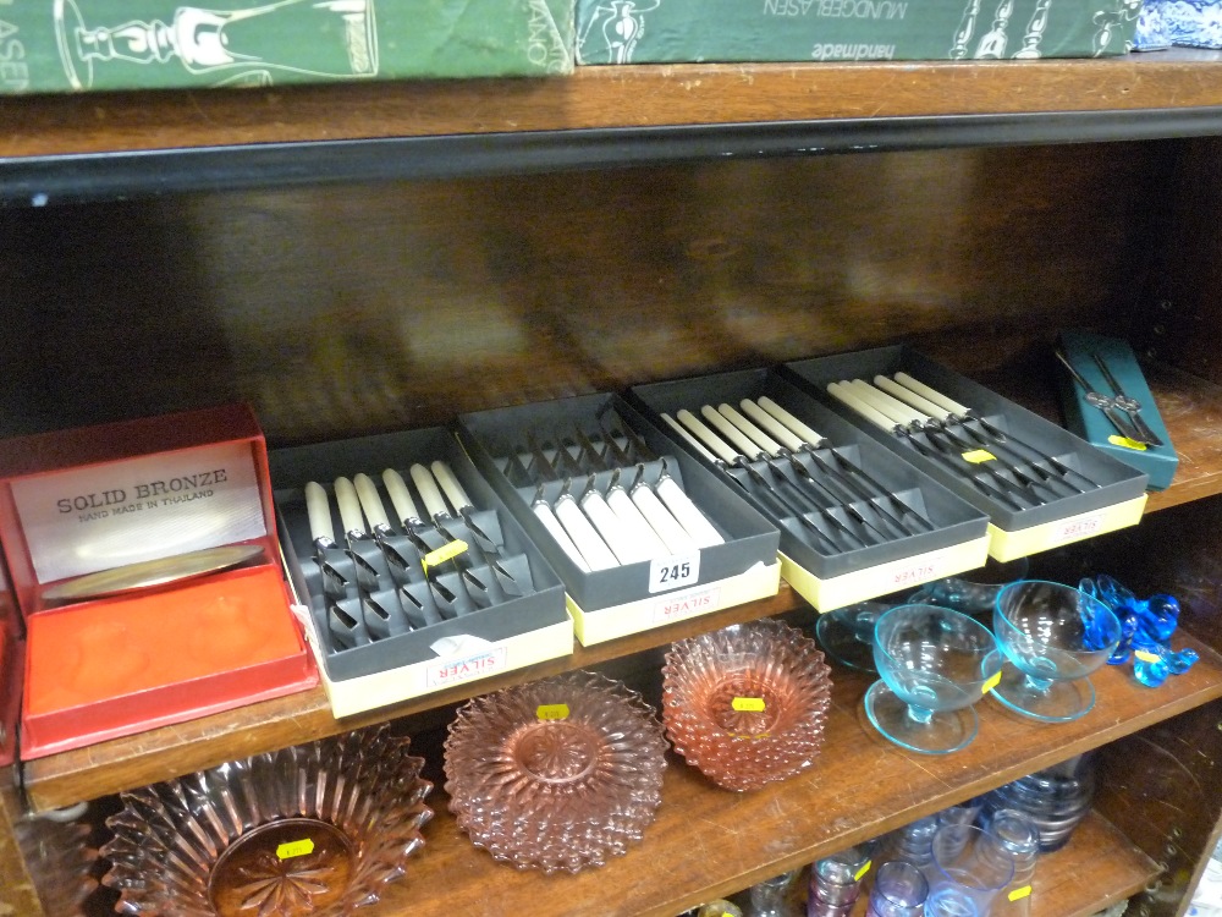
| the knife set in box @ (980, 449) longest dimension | 237 mm |
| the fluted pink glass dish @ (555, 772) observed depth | 790 mm |
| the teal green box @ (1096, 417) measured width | 60 mm |
